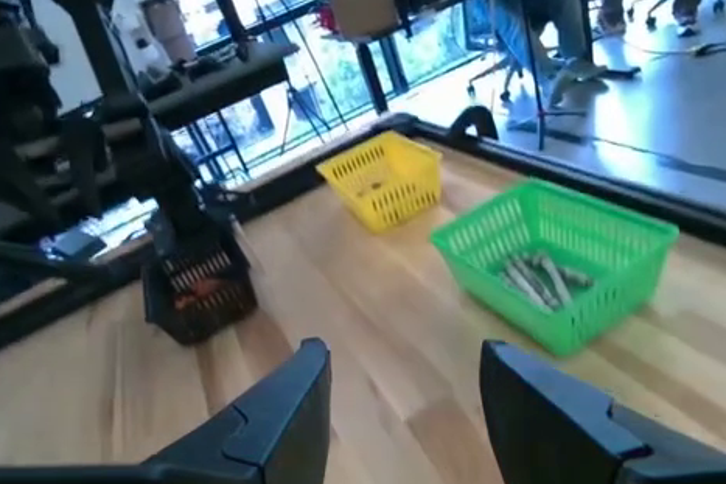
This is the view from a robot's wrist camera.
The green bin at x=599, y=240 is fixed in place; which horizontal direction should the black bin at x=181, y=280 be shifted to reach it?
(a) right (b) left
a
Where the yellow bin at x=384, y=162 is the reference, is the black bin at x=181, y=280 right or left of it in the photo?
(a) right (b) left
b
If the gripper picked up the black bin at x=181, y=280, would it bring it closer to the camera or farther from the camera to place it at the green bin at x=599, y=240?
(a) closer (b) farther
a
At a 30 centimetres opening, is the green bin at x=599, y=240 narrow enough for the gripper fingers?
(a) No (b) Yes
b
Which way in the image, up or down, should the robot move the yellow bin at x=384, y=162 to put it at the black bin at x=181, y=280?
(a) up (b) down
b
would the green bin at x=599, y=240 travel farther from the camera or closer to it on its way to the yellow bin at x=384, y=162?
(a) farther (b) closer
a
In the picture, does the path from the yellow bin at x=384, y=162 to the green bin at x=599, y=240 go down or up?
(a) down (b) up
a
